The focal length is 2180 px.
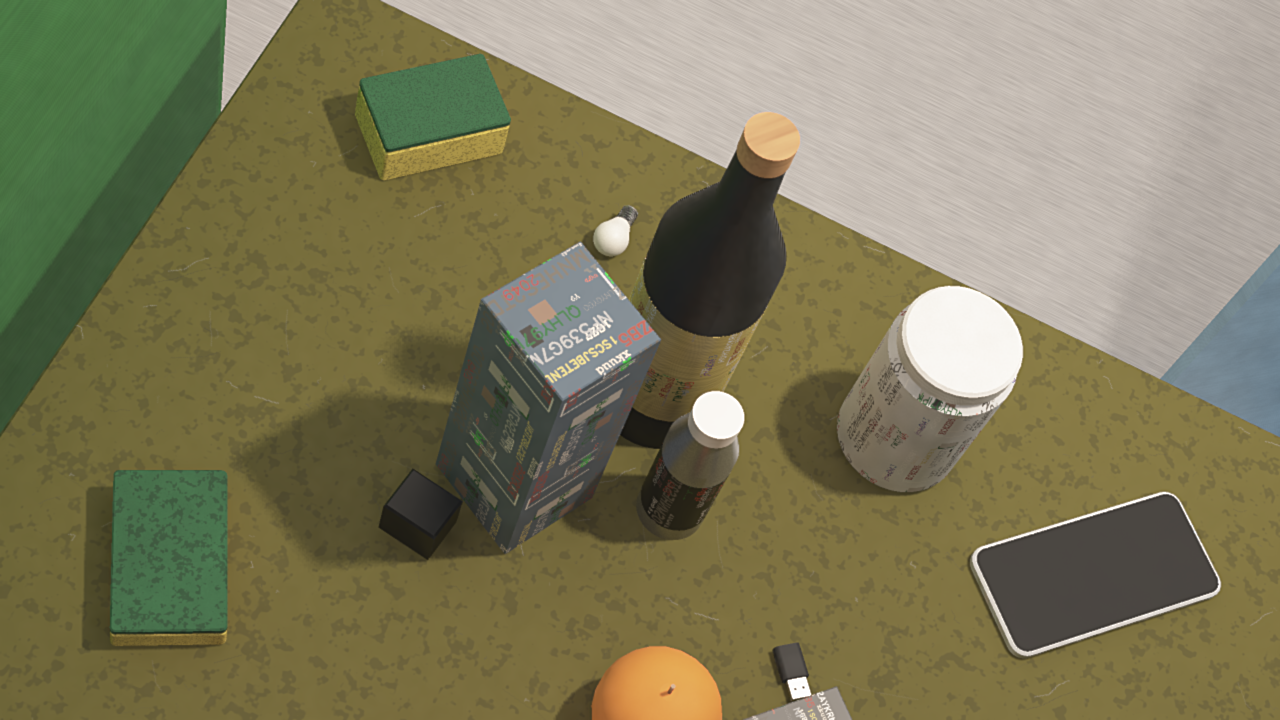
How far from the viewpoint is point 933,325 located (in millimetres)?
1298

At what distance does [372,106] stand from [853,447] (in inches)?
14.88

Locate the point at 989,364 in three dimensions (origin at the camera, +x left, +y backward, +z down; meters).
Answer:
(-0.207, -1.293, 0.003)

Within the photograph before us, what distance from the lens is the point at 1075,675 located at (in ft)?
4.469

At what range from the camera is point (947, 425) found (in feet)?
4.290

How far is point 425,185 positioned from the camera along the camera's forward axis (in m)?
1.434

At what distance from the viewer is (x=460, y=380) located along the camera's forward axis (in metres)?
1.241

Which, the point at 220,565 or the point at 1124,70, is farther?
the point at 1124,70

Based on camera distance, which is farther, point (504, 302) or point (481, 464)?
point (481, 464)

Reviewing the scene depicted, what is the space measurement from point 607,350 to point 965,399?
0.800 feet

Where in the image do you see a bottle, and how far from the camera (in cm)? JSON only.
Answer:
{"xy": [691, 467], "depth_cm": 126.6}

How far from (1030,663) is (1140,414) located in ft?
0.674

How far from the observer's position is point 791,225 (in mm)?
1477

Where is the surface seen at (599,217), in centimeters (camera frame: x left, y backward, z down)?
(2.7, -145.0, -9.5)

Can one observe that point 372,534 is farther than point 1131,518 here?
No

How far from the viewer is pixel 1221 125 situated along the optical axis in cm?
269.2

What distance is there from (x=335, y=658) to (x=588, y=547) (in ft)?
0.558

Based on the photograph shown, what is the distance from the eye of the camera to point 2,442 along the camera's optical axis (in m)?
1.293
